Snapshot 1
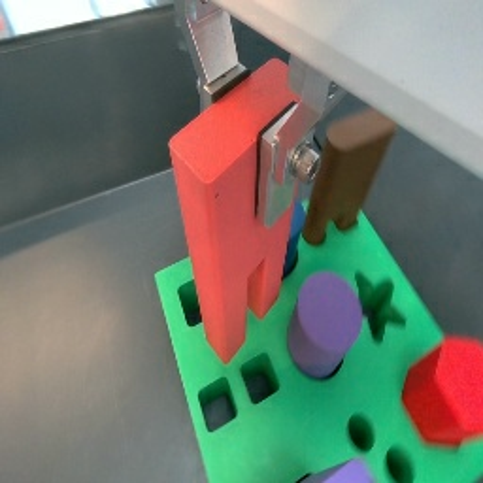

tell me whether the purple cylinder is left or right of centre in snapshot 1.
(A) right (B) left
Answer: A
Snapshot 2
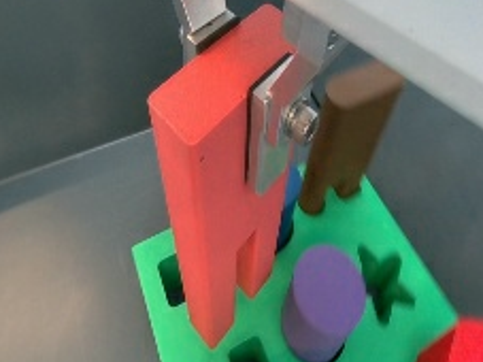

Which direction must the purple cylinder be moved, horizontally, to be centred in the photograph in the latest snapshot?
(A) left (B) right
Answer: A
